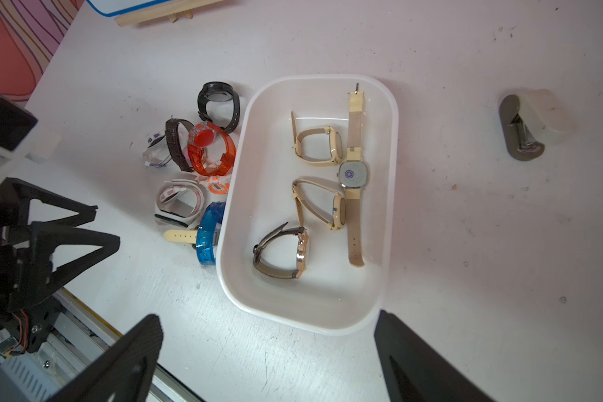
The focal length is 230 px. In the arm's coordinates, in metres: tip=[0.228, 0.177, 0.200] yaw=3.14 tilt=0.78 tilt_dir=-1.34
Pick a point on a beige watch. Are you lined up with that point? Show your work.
Beige watch: pixel (352, 174)
Spot straight below the gripper: (310, 290)
Error right in the picture ~ 0.058 m
Error up in the picture ~ 0.126 m
Picture right, in the arm's axes = (cos(yaw), sin(yaw)) = (cos(3.14), sin(3.14)) = (-1.000, 0.002)
Picture up, in the arm's axes = (-sin(yaw), cos(yaw)) = (-0.002, -1.000)
Move = error right * picture right + error up * picture up = 0.058 * (-1.000, 0.002) + 0.126 * (-0.002, -1.000) = (-0.058, -0.126) m
Goal = tip + move = (0.228, 0.177) + (-0.058, -0.126) = (0.170, 0.051) m
Distance to move = sqrt((-0.058)**2 + (-0.126)**2) = 0.139 m
Lined up (within 0.02 m)? 0.139 >= 0.02, so no
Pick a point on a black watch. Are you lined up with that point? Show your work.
Black watch: pixel (219, 96)
Spot straight below the gripper: (310, 290)
Error right in the picture ~ -0.127 m
Error up in the picture ~ 0.261 m
Picture right, in the arm's axes = (cos(yaw), sin(yaw)) = (cos(3.14), sin(3.14)) = (-1.000, 0.002)
Picture up, in the arm's axes = (-sin(yaw), cos(yaw)) = (-0.002, -1.000)
Move = error right * picture right + error up * picture up = -0.127 * (-1.000, 0.002) + 0.261 * (-0.002, -1.000) = (0.126, -0.261) m
Goal = tip + move = (0.228, 0.177) + (0.126, -0.261) = (0.354, -0.084) m
Distance to move = sqrt(0.126**2 + (-0.261)**2) = 0.290 m
Lined up (within 0.02 m)? 0.290 >= 0.02, so no
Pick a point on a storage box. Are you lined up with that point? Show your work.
Storage box: pixel (327, 300)
Spot straight below the gripper: (310, 290)
Error right in the picture ~ 0.020 m
Error up in the picture ~ -0.009 m
Picture right, in the arm's axes = (cos(yaw), sin(yaw)) = (cos(3.14), sin(3.14)) = (-1.000, 0.002)
Picture up, in the arm's axes = (-sin(yaw), cos(yaw)) = (-0.002, -1.000)
Move = error right * picture right + error up * picture up = 0.020 * (-1.000, 0.002) + (-0.009) * (-0.002, -1.000) = (-0.020, 0.009) m
Goal = tip + move = (0.228, 0.177) + (-0.020, 0.009) = (0.208, 0.186) m
Distance to move = sqrt((-0.020)**2 + 0.009**2) = 0.022 m
Lined up (within 0.02 m)? 0.022 >= 0.02, so no
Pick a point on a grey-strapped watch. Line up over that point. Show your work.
Grey-strapped watch: pixel (301, 249)
Spot straight below the gripper: (310, 290)
Error right in the picture ~ -0.005 m
Error up in the picture ~ 0.041 m
Picture right, in the arm's axes = (cos(yaw), sin(yaw)) = (cos(3.14), sin(3.14)) = (-1.000, 0.002)
Picture up, in the arm's axes = (-sin(yaw), cos(yaw)) = (-0.002, -1.000)
Move = error right * picture right + error up * picture up = -0.005 * (-1.000, 0.002) + 0.041 * (-0.002, -1.000) = (0.005, -0.041) m
Goal = tip + move = (0.228, 0.177) + (0.005, -0.041) = (0.233, 0.136) m
Distance to move = sqrt(0.005**2 + (-0.041)**2) = 0.041 m
Already lined up (within 0.02 m)? 0.041 >= 0.02, so no
